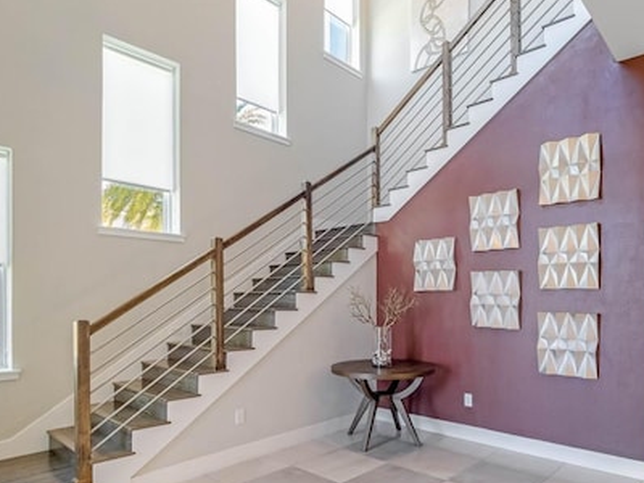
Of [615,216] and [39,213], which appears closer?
[615,216]

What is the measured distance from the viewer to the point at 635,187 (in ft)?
10.6

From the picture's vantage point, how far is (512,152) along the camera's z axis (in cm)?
406

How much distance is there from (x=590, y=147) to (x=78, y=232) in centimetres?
435

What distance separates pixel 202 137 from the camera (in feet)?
17.4

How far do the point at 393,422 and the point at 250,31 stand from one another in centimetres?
499

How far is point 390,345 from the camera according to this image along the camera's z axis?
4.39 metres

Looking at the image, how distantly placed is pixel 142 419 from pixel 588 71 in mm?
4456

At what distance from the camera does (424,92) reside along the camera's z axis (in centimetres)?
665

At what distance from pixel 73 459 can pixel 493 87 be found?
186 inches

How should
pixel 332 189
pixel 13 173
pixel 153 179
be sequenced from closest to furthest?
pixel 13 173
pixel 153 179
pixel 332 189

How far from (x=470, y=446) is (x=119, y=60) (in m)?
4.97

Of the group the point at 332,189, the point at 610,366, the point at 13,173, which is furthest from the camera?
the point at 332,189

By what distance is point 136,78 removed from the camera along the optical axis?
16.3 ft

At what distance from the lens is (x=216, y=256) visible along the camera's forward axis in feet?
12.6

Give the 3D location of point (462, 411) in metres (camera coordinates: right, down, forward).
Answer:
(1.38, 1.65, 4.10)

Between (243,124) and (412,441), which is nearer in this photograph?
(412,441)

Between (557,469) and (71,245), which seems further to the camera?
(71,245)

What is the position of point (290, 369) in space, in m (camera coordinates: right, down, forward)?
(-0.28, 1.22, 4.21)

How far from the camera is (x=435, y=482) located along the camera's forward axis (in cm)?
314

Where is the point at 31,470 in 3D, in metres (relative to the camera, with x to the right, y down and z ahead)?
(-2.08, 1.68, 3.37)

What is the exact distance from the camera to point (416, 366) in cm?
412

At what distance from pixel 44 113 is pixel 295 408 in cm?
329
